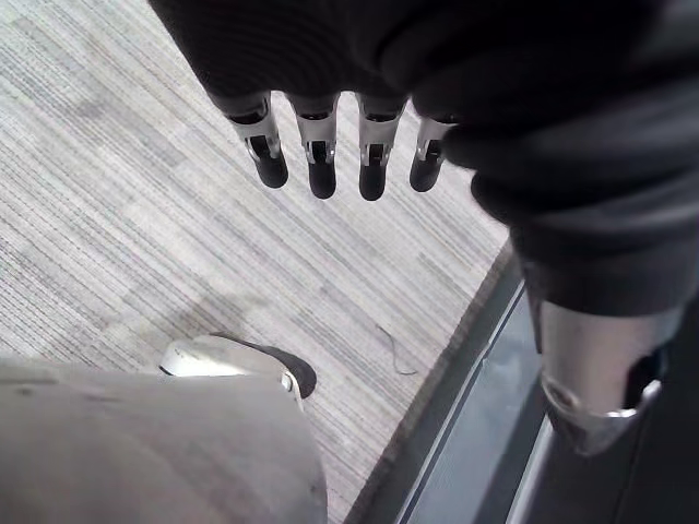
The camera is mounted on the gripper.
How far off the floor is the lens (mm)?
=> 573
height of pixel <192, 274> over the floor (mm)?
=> 0
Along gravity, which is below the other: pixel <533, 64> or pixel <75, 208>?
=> pixel <75, 208>
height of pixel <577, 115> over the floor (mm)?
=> 544
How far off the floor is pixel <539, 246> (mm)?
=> 526
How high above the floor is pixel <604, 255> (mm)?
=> 534
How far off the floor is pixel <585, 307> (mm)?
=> 525
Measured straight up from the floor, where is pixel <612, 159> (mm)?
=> 544
